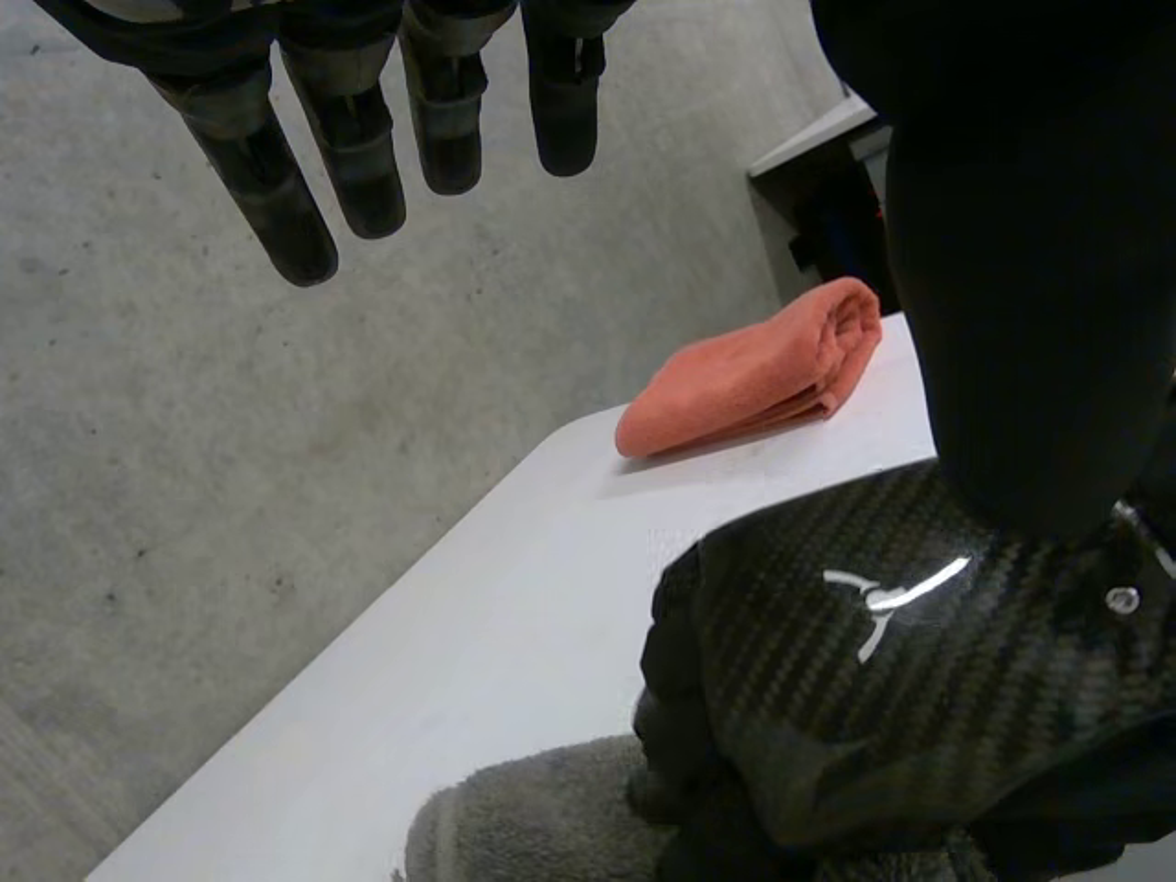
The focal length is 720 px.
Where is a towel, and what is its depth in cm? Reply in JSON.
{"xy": [781, 372], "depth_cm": 55.6}
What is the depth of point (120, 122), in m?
0.64
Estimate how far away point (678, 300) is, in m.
1.32
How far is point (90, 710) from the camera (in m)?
0.54
